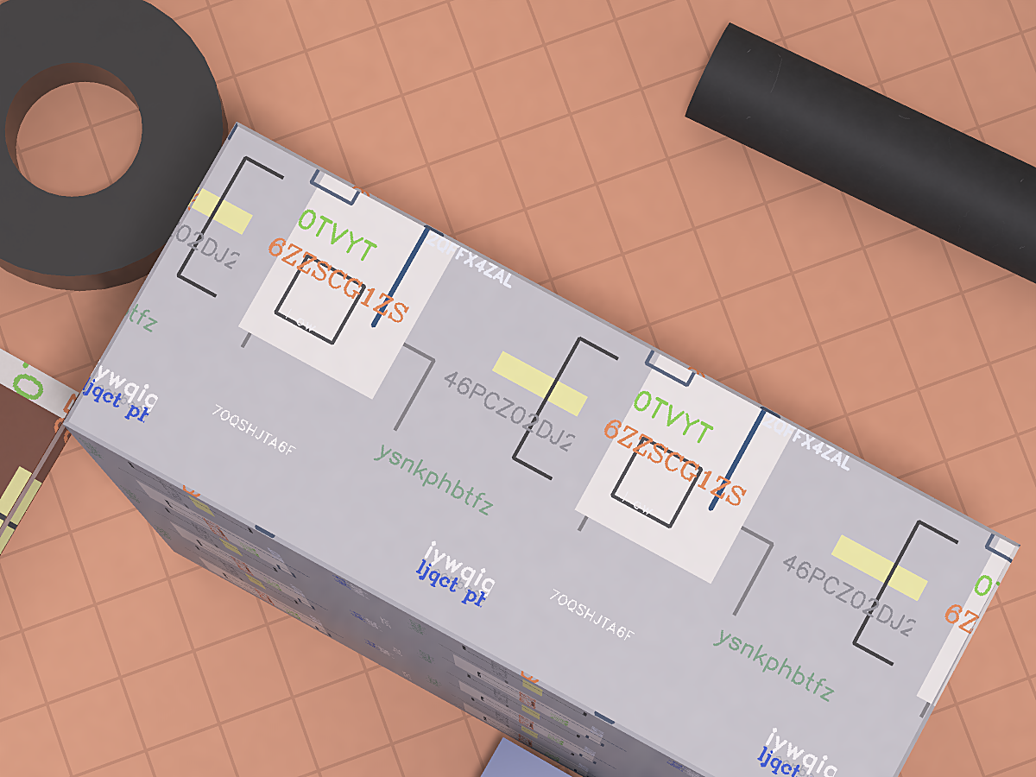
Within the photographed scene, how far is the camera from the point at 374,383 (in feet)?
2.081

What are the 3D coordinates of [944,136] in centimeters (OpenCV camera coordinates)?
(9.9, -5.8, 83.2)

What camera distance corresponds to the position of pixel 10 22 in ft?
2.758

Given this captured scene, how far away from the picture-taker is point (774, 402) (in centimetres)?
84.6

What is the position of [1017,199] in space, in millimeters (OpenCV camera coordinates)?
(115, -43, 828)

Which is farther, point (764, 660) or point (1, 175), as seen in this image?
point (1, 175)

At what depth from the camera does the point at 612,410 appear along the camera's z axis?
63.4 centimetres

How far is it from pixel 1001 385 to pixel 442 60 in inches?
6.06

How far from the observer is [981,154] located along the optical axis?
0.831 m

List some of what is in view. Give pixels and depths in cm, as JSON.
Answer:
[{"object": "box", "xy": [521, 495], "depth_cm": 63.1}]

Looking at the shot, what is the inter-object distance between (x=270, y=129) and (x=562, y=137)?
0.228ft

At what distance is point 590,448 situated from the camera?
0.632 meters

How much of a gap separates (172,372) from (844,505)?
121 millimetres

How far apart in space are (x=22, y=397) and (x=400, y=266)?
0.213m

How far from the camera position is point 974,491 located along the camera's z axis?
2.766ft

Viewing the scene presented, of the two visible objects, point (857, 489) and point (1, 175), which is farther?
point (1, 175)

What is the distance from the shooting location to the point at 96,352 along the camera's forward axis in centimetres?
84.8

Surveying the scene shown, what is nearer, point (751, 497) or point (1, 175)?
point (751, 497)
